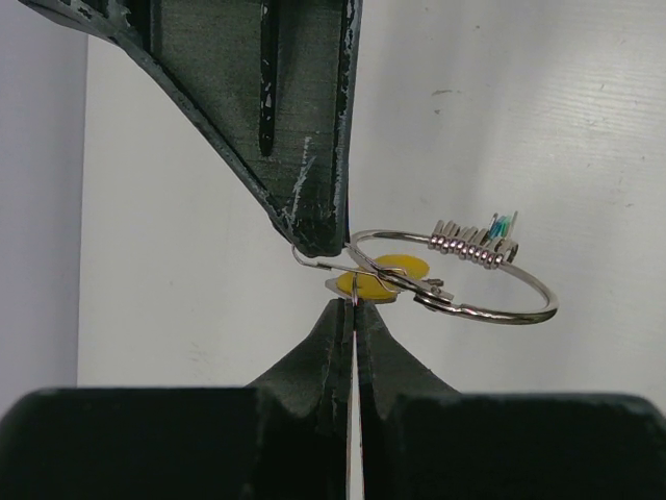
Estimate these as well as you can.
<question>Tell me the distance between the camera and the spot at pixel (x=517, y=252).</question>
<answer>36.1 centimetres</answer>
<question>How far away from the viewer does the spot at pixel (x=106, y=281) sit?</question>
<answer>63.8 centimetres</answer>
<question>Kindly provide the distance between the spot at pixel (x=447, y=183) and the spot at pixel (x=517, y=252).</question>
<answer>8.2 centimetres</answer>
